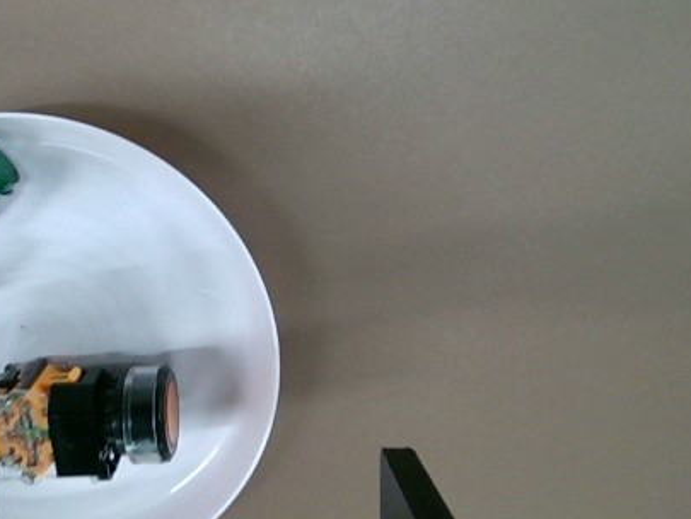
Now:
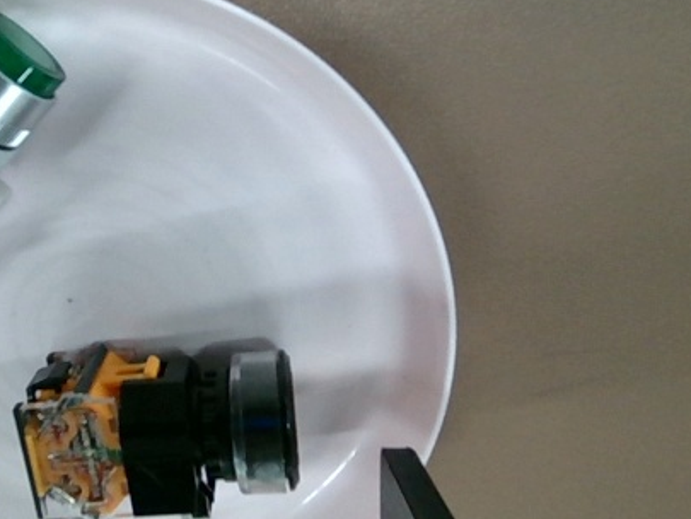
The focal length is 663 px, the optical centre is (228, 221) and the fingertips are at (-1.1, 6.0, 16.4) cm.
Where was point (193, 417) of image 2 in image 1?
[98, 408]
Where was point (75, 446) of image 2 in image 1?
[18, 426]
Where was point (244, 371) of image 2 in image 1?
[135, 379]
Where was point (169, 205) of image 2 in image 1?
[92, 263]
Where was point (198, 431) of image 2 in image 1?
[101, 418]
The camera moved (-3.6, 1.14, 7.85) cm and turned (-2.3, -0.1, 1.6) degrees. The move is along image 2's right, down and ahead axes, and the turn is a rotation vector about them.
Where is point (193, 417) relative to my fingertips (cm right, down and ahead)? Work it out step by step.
In image 1: (98, 408)
Lens distortion: small
Without the rotation = (98, 408) rotated by (2.3, 0.1, -1.6) degrees = (105, 383)
Disparity in x = 105 − 193 = -88 px
Pixels from centre = 105 − 228 = -123 px
Depth = (focal length × move right − pixels from centre × move ahead) / disparity = (663 × (-3.6) − (-123) × 7.85) / (-88) = (-2386.8 − (-965.55)) / (-88) = -1421.25 / (-88) = 16.2 cm
Right of the camera = (x − centre x) × depth / focal length = (193 − 228) × 16.2 / 663 = -0.9 cm
Down from the camera = (y − centre y) × depth / focal length = (417 − 221) × 16.2 / 663 = 4.8 cm
Offset = (right, down, depth) − fingertips = (-0.9, 4.8, 16.2) − (-1.1, 6.0, 16.4) = (0.2, -1.2, -0.2) cm
Is that point where the fingertips would close? maybe
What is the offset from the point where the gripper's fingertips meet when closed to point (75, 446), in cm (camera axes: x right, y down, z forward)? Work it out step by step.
In image 1: (18, 426)
Lens distortion: small
Without the rotation = (18, 426) rotated by (2.3, 0.1, -1.6) degrees = (27, 403)
Disparity in x = 27 − 75 = -48 px
Pixels from centre = 27 − 228 = -201 px
Depth = (focal length × move right − pixels from centre × move ahead) / disparity = (663 × (-3.6) − (-201) × 7.85) / (-48) = (-2386.8 − (-1577.85)) / (-48) = -808.95 / (-48) = 16.9 cm
Right of the camera = (x − centre x) × depth / focal length = (75 − 228) × 16.9 / 663 = -3.9 cm
Down from the camera = (y − centre y) × depth / focal length = (446 − 221) × 16.9 / 663 = 5.7 cm
Offset = (right, down, depth) − fingertips = (-3.9, 5.7, 16.9) − (-1.1, 6.0, 16.4) = (-2.8, -0.3, 0.5) cm
Is that point where the fingertips would close? maybe
